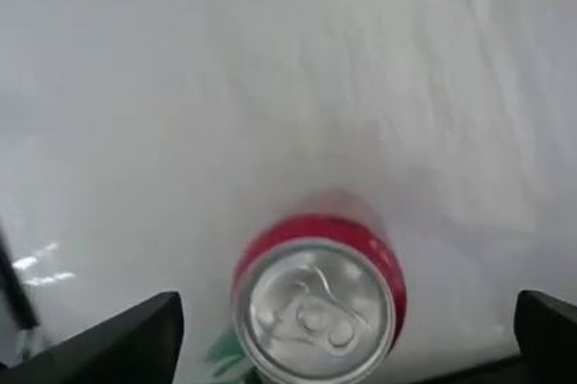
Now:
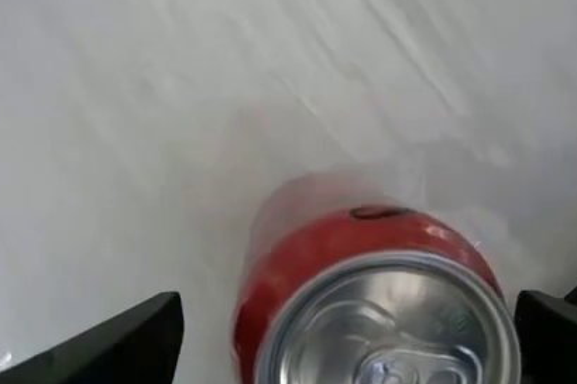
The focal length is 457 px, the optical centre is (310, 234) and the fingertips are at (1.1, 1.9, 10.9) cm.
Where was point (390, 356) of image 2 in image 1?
[317, 301]
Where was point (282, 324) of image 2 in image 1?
[266, 259]
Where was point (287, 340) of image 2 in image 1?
[266, 271]
